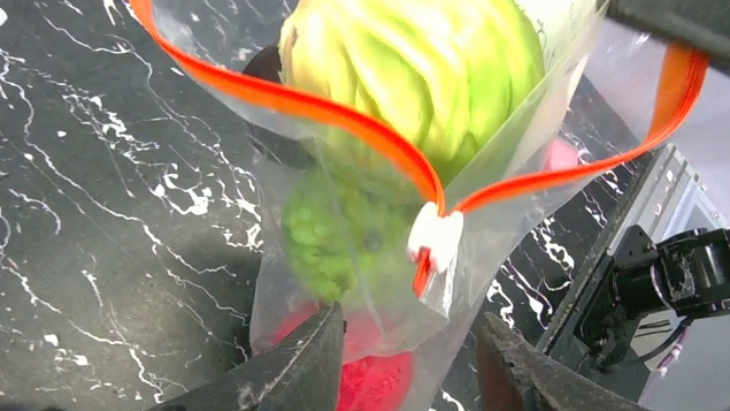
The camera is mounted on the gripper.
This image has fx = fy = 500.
If the hand keeps moving straight where it points, how far until the fingertips are level with the orange zipper strip at (339,112)? (Unit: centimeters) ~3.0 centimetres
Is 6 centimetres more than the distance from the fingertips to the cabbage at (413,50)? (Y/N) N
Is the orange zipper strip at (339,112) left or right of the robot hand? Left
